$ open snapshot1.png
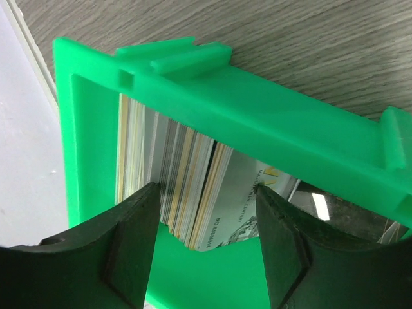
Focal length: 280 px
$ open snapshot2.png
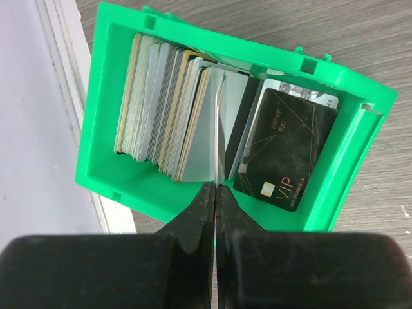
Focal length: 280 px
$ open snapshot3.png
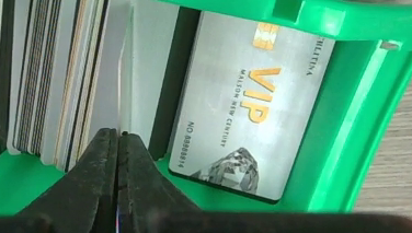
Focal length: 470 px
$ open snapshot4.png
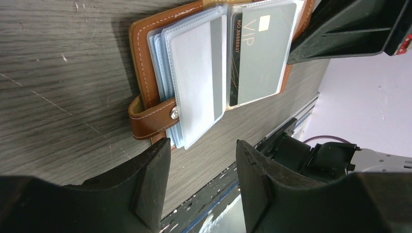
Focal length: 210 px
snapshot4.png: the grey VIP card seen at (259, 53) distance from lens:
17.4 cm
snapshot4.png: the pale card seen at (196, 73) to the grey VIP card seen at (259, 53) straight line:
6.6 cm
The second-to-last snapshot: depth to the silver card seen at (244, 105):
21.4 cm
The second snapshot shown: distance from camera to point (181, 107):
19.2 cm
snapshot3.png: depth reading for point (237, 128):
21.9 cm
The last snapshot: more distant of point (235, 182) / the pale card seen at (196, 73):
point (235, 182)
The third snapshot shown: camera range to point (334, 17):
13.4 cm
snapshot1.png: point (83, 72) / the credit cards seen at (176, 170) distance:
5.7 cm
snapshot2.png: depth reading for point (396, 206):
20.5 cm
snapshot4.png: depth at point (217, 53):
15.0 cm
